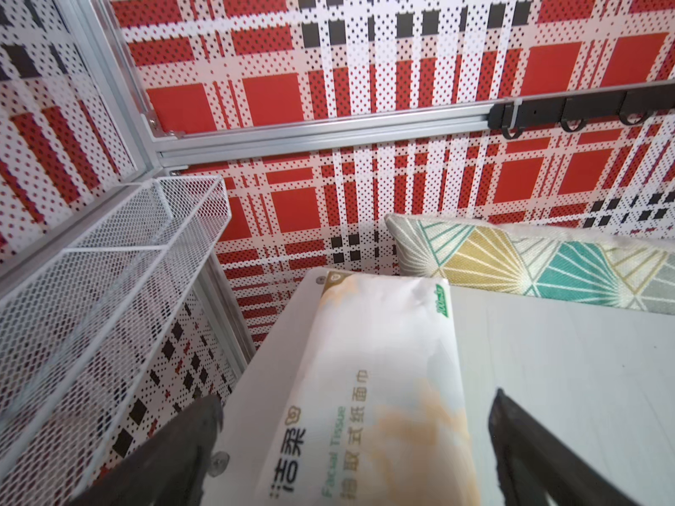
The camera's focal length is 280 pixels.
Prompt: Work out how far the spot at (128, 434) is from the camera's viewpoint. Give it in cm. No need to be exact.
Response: 31 cm

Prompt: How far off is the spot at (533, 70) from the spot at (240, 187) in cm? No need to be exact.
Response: 42 cm

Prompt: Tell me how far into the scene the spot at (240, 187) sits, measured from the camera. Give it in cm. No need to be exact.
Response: 42 cm

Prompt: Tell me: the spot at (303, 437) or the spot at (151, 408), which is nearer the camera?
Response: the spot at (303, 437)

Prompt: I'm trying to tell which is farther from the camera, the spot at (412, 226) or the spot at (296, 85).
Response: the spot at (296, 85)

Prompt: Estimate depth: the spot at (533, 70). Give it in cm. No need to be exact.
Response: 36 cm

